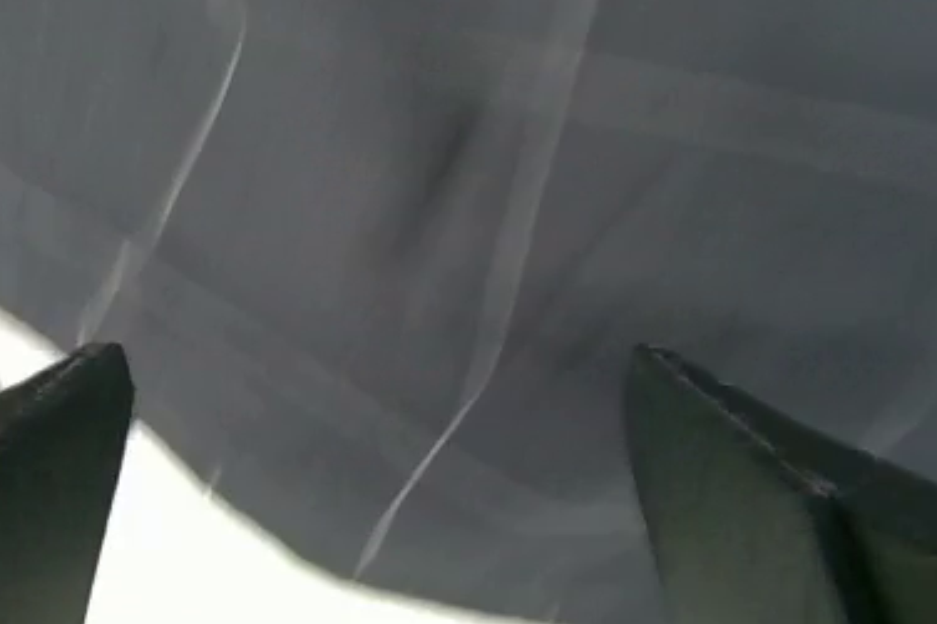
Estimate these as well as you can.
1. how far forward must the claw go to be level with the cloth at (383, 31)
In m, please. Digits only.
0.077
